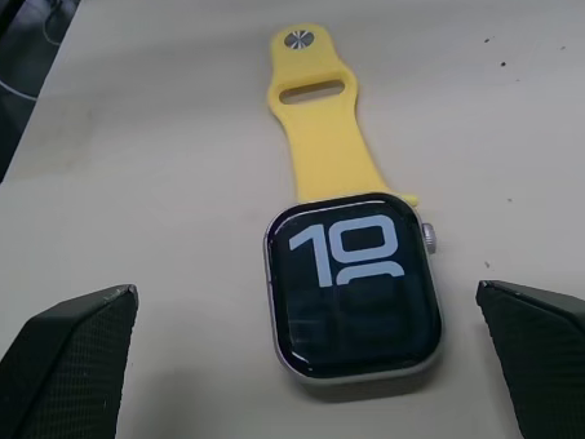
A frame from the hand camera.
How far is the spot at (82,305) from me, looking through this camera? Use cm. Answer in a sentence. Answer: It's roughly 8.2 centimetres from the lens.
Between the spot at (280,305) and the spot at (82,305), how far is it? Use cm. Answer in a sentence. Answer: It comes to 3.8 centimetres.
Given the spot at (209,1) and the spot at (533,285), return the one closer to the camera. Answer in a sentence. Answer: I'd say the spot at (533,285).
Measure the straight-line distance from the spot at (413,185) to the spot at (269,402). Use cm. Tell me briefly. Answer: Looks like 6.6 centimetres.
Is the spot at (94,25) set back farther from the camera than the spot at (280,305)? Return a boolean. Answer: true
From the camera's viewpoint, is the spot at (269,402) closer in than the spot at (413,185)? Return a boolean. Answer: true
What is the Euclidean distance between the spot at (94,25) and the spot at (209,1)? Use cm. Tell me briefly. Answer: approx 5.0 centimetres
